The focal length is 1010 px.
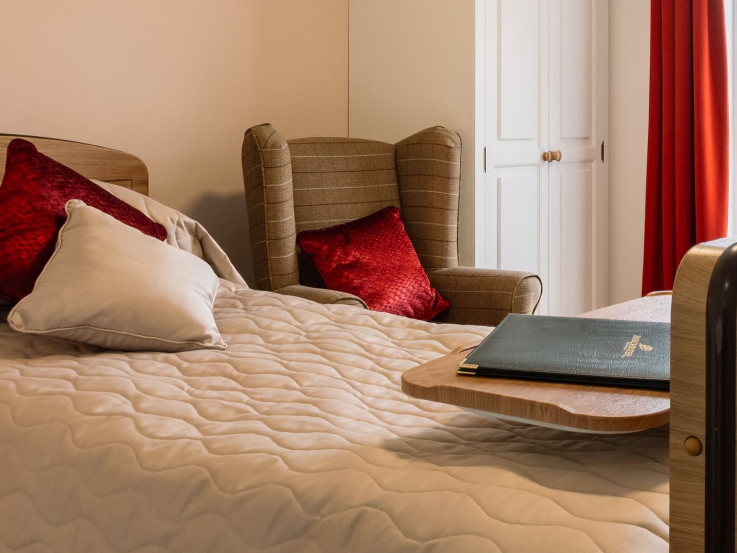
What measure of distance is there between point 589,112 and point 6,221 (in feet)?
8.53

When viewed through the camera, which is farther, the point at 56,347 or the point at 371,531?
the point at 56,347

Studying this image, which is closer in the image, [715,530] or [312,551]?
[715,530]

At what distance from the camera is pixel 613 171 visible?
4293mm

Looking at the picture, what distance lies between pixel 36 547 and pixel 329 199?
1.94m

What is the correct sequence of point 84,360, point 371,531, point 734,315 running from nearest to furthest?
1. point 734,315
2. point 371,531
3. point 84,360

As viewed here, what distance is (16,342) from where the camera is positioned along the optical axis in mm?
2078

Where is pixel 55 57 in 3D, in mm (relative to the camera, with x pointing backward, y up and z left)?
(-2994, 613, 843)

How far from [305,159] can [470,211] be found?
0.64 m

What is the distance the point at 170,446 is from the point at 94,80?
192 cm

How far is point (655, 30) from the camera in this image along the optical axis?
405 cm

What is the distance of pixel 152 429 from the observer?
1.49 metres

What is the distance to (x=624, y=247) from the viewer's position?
14.0 ft

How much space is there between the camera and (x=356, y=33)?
3.80 metres

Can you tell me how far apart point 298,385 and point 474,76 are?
6.76 ft

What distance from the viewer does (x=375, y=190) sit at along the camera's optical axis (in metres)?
3.46

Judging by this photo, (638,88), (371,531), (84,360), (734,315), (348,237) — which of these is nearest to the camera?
(734,315)

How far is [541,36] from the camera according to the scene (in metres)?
3.83

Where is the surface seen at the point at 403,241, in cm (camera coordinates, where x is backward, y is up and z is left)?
(-324, 11, -12)

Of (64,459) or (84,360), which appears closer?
(64,459)

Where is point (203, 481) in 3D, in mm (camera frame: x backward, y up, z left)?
(-1322, -248, 192)

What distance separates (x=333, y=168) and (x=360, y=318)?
47.0 inches

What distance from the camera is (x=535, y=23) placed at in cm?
378
